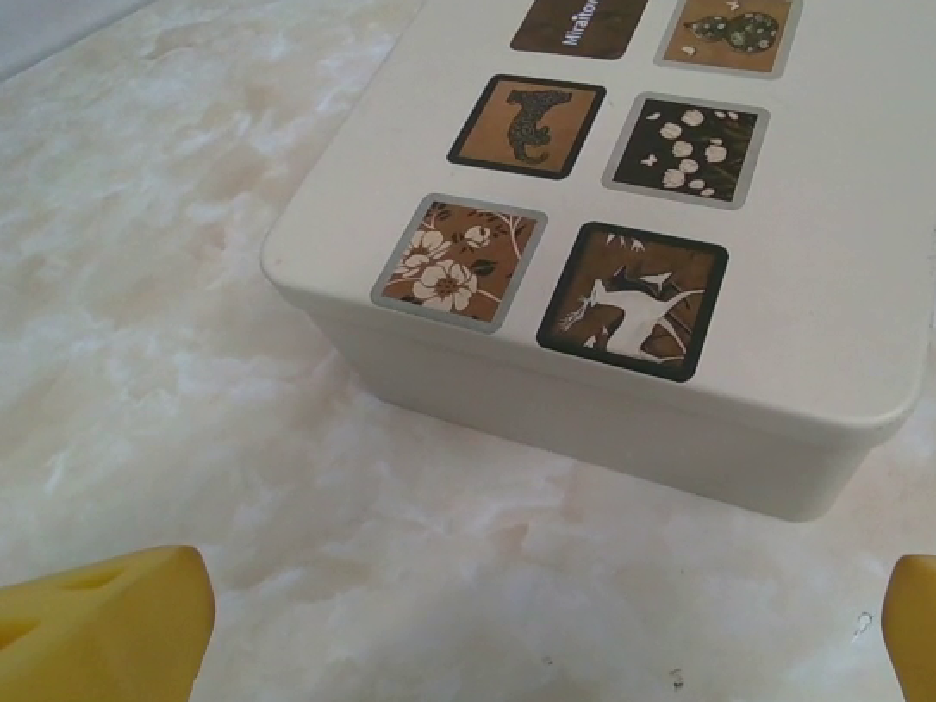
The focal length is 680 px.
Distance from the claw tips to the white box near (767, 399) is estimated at 3 inches.
